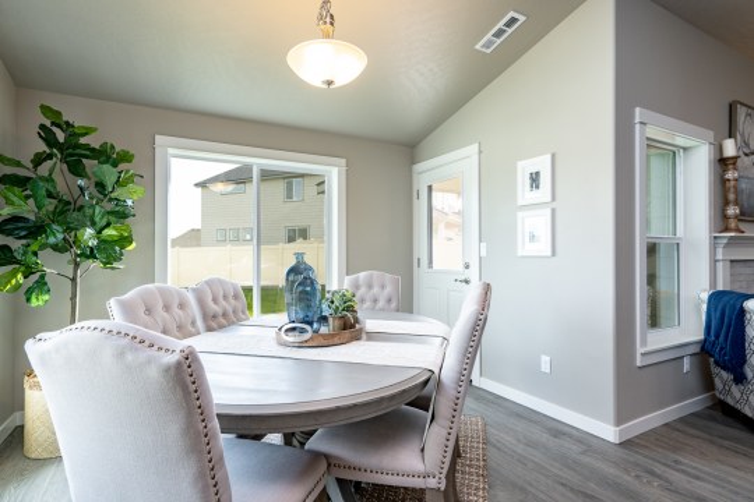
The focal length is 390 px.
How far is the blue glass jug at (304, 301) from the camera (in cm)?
195.8
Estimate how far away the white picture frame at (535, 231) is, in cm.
295.5
